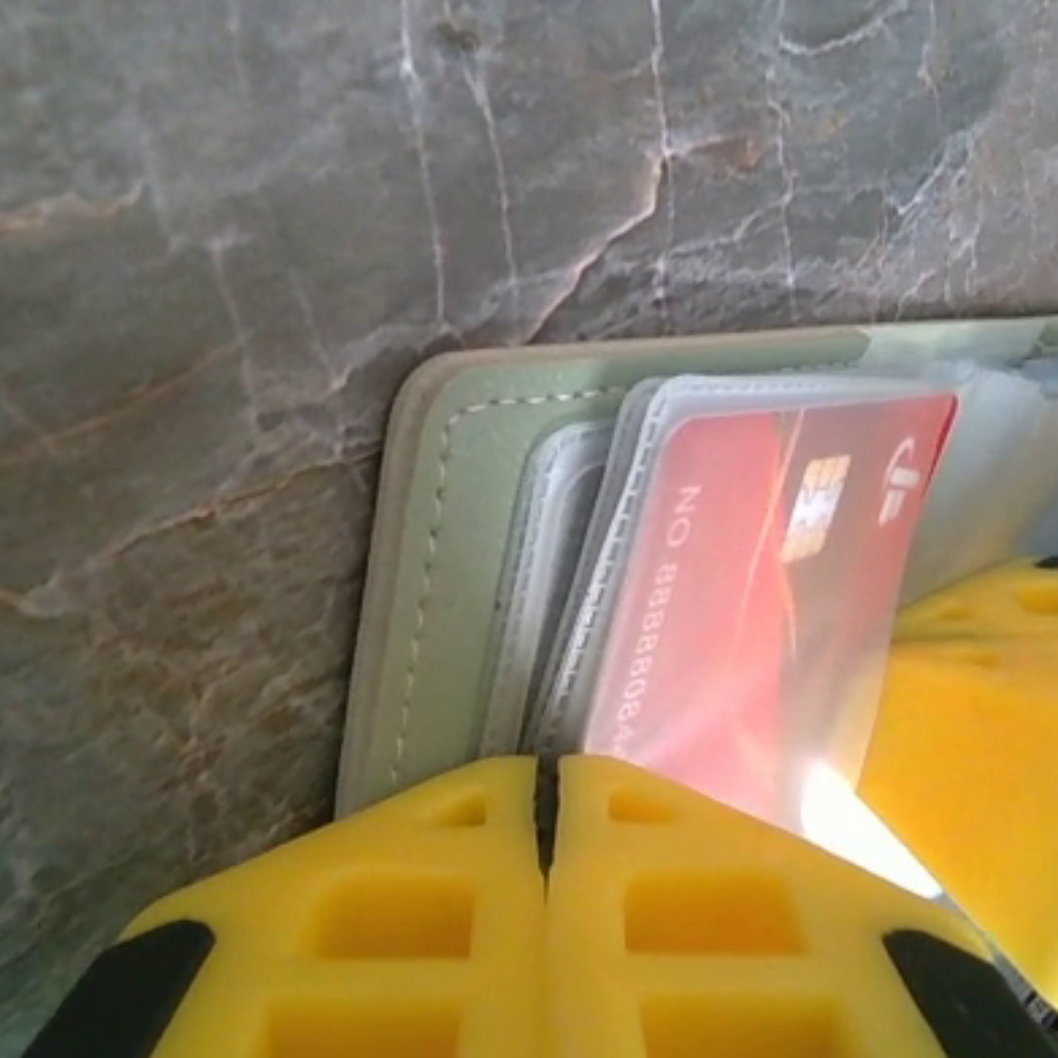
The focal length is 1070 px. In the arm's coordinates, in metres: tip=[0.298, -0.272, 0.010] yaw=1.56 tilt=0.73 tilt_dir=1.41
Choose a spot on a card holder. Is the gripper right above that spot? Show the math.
Card holder: at (464, 547)
Going straight down, the gripper lands at: (486, 755)
Offset right in the picture ≈ -0.002 m
Offset up in the picture ≈ 0.027 m
Picture right, in the arm's axes = (cos(yaw), sin(yaw)) = (cos(1.56), sin(1.56)) = (0.011, 1.000)
Picture up, in the arm's axes = (-sin(yaw), cos(yaw)) = (-1.000, 0.011)
Move = offset right × picture right + offset up × picture up = -0.002 × (0.011, 1.000) + 0.027 × (-1.000, 0.011) = (-0.027, -0.002) m
Goal = tip + move = (0.298, -0.272) + (-0.027, -0.002) = (0.271, -0.274) m
Length of the move = √((-0.027)² + (-0.002)²) = 0.027 m
Lined up (within 0.02 m)? 0.027 ≥ 0.02, so no
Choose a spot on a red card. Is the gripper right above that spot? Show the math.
Red card: at (759, 577)
Going straight down, the gripper lands at: (486, 755)
Offset right in the picture ≈ 0.028 m
Offset up in the picture ≈ 0.010 m
Picture right, in the arm's axes = (cos(yaw), sin(yaw)) = (cos(1.56), sin(1.56)) = (0.011, 1.000)
Picture up, in the arm's axes = (-sin(yaw), cos(yaw)) = (-1.000, 0.011)
Move = offset right × picture right + offset up × picture up = 0.028 × (0.011, 1.000) + 0.010 × (-1.000, 0.011) = (-0.010, 0.028) m
Goal = tip + move = (0.298, -0.272) + (-0.010, 0.028) = (0.288, -0.244) m
Length of the move = √((-0.010)² + 0.028²) = 0.030 m
Lined up (within 0.02 m)? 0.030 ≥ 0.02, so no
